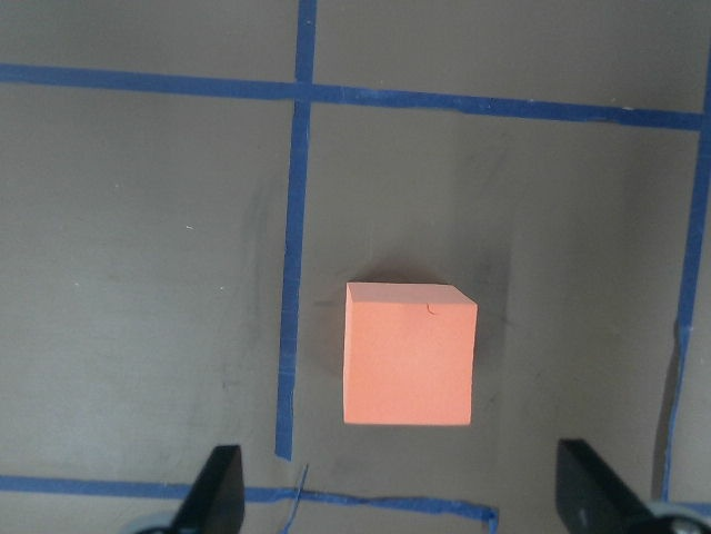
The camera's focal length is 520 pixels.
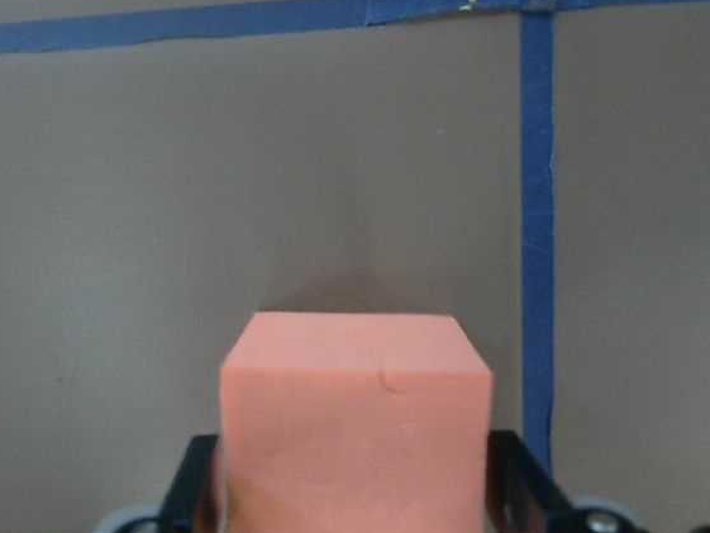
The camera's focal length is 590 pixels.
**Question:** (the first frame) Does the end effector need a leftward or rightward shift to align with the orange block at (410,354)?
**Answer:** Right.

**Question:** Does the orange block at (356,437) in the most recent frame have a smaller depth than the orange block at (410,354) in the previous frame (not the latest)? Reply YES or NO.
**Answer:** YES.

